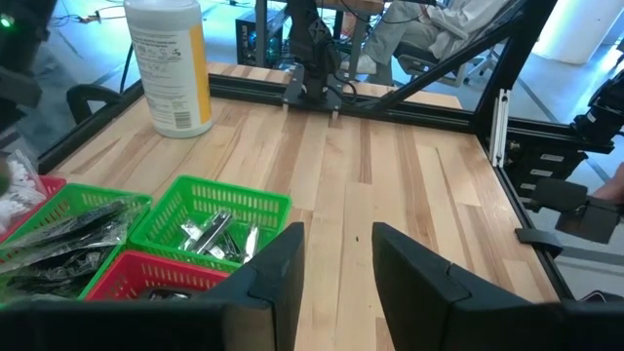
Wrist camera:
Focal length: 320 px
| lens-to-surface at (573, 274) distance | 1443 mm |
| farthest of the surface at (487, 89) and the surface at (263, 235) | The surface at (487, 89) |
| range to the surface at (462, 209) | 494 mm |
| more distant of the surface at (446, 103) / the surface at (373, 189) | The surface at (446, 103) |
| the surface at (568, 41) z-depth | 3508 mm |
